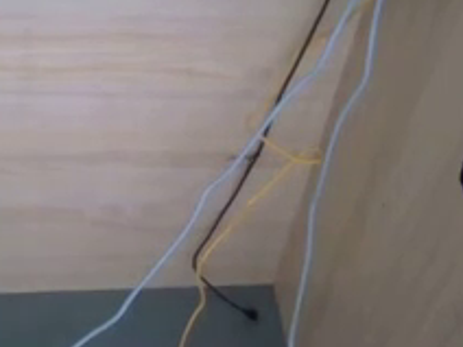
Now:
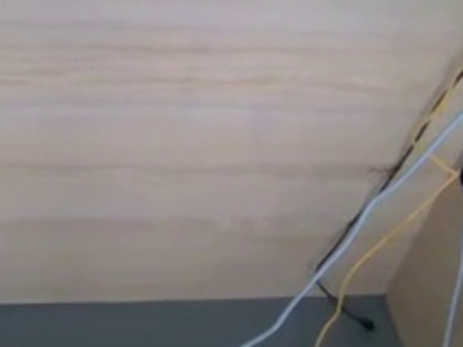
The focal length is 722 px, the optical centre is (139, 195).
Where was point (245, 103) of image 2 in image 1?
[87, 90]
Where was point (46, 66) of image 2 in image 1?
out of view
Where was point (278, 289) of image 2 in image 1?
[157, 279]
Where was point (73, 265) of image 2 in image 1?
out of view
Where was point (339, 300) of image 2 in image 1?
[223, 290]
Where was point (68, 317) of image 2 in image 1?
out of view
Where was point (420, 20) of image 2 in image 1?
[246, 6]
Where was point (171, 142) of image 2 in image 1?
[21, 129]
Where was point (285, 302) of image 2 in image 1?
[168, 292]
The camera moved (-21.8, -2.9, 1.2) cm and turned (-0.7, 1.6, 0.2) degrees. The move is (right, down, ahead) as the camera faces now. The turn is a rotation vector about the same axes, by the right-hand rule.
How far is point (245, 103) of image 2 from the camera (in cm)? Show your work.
Same point in image 1: (87, 90)
Lens distortion: small
With the camera's turn undone = (87, 90) rotated by (0.7, -1.6, -0.2) degrees = (66, 81)
Shift in x = 66 - 245 = -179 px
Pixels from centre = 66 - 139 = -73 px
Depth = (focal length * move right - pixels from centre * move ahead) / shift = (722 * (-21.8) - (-73) * 1.2) / (-179) = (-15739.6 - (-87.6)) / (-179) = -15652 / (-179) = 87.4 cm
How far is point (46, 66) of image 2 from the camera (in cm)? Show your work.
Same point in image 1: out of view, so can't triangulate
Depth by eye ~ 79.6 cm
